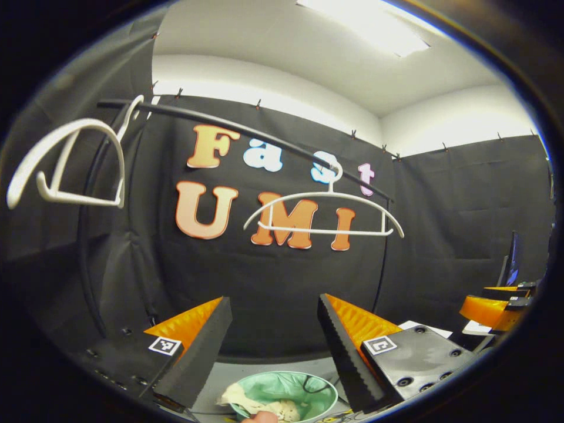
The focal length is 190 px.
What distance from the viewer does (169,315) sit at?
81.0 cm

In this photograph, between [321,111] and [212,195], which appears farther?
[321,111]

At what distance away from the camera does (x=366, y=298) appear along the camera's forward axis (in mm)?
1078

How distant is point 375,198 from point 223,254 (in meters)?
1.002

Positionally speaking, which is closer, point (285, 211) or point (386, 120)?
point (285, 211)

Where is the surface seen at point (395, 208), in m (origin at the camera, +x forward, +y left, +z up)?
(1.314, -0.908, 0.027)

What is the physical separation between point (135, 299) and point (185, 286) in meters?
0.314

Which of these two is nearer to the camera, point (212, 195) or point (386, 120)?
point (212, 195)

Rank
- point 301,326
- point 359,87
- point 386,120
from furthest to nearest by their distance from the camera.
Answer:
point 386,120
point 359,87
point 301,326

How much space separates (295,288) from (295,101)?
1.756 meters

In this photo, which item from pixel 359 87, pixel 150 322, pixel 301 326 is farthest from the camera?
pixel 359 87

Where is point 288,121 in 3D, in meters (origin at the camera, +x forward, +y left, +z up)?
(1.078, -0.048, 0.656)

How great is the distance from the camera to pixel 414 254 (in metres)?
1.076

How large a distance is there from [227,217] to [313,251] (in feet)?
1.714

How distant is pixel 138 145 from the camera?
76.9cm

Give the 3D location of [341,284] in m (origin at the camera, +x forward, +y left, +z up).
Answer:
(1.062, -0.376, -0.521)

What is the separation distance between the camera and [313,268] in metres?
1.033

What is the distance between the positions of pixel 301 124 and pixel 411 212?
1074mm

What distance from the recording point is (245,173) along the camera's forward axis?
96.9cm

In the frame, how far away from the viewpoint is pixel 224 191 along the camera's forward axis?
0.932 metres

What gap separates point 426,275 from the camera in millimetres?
966

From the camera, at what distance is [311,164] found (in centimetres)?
105.3

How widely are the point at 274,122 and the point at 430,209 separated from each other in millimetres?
1292
